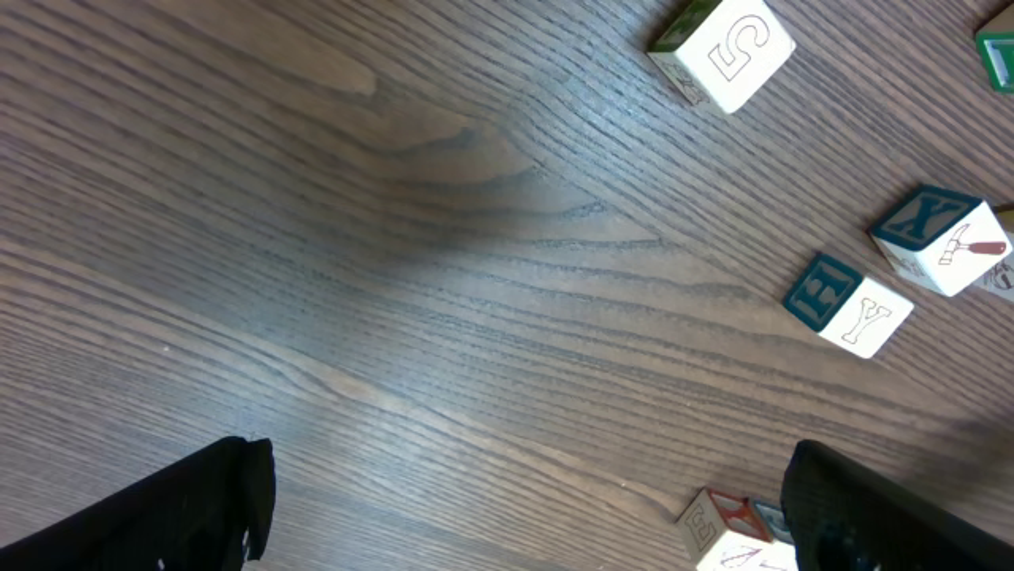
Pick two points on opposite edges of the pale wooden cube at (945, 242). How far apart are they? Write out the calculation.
True span ≈ 4.2 cm
Endpoints: (910, 197), (974, 279)
Span in pixels = √((974 − 910)² + (279 − 197)²) = 104 px
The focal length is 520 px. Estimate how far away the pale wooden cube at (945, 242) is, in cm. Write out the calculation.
Distance from the camera = focal length × true span / span in pixels = 520 × 4.2 / 104 = 21.0 cm
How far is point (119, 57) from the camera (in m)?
0.17
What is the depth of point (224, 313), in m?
0.22
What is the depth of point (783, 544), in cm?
26.7
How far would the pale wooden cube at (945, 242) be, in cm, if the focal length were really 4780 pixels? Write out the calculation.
Distance from the camera = focal length × true span / span in pixels = 4780 × 4.2 / 104 = 193.0 cm
